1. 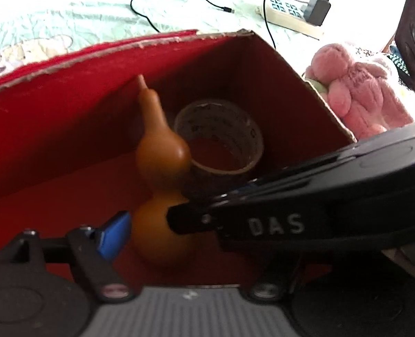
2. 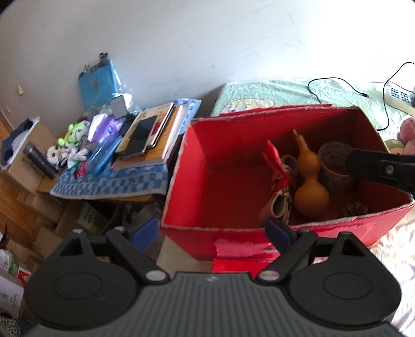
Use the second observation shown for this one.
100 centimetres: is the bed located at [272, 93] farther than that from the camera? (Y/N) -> N
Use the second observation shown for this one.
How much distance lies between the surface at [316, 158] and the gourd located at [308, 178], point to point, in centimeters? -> 3.4 centimetres
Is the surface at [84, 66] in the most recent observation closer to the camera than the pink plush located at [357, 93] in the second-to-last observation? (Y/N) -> N
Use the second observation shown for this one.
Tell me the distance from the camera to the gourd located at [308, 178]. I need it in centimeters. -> 26.8 centimetres
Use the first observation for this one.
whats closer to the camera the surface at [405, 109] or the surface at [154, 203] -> the surface at [154, 203]
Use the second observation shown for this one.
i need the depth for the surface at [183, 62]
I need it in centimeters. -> 62.1 centimetres
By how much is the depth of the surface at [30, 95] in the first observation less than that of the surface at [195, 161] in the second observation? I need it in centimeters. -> 18.8 centimetres
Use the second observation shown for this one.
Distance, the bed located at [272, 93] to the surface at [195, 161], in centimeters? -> 38.8 centimetres
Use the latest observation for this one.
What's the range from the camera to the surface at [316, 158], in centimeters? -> 26.2 centimetres
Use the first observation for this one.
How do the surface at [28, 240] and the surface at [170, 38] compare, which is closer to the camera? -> the surface at [28, 240]
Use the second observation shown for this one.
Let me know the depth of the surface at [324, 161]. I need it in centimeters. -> 32.6 centimetres
